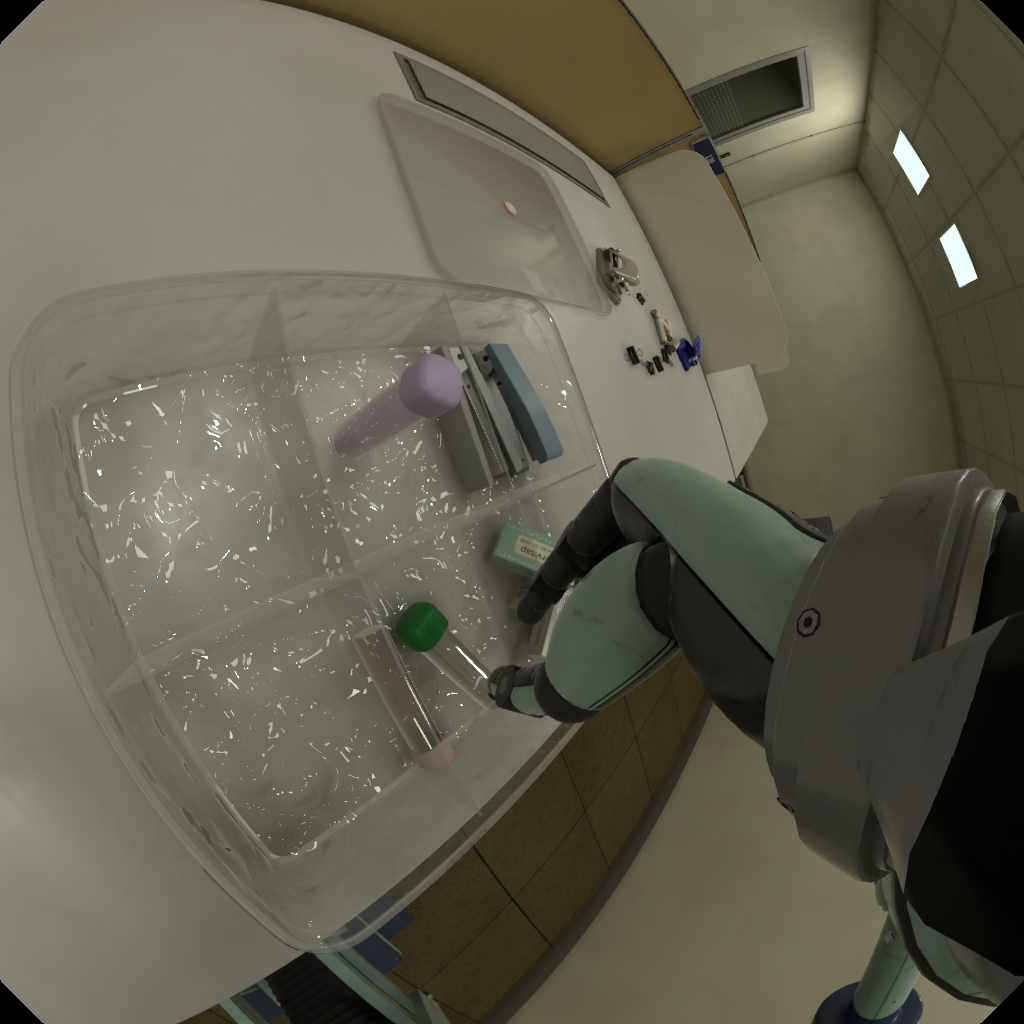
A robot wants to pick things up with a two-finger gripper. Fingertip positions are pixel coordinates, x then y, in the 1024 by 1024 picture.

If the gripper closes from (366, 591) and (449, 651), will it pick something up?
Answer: Yes

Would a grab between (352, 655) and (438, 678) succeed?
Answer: No

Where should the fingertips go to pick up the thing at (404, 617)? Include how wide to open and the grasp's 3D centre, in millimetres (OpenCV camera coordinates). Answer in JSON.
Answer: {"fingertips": [[389, 597], [428, 653]], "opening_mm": 38, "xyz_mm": [-54, 60, 208]}

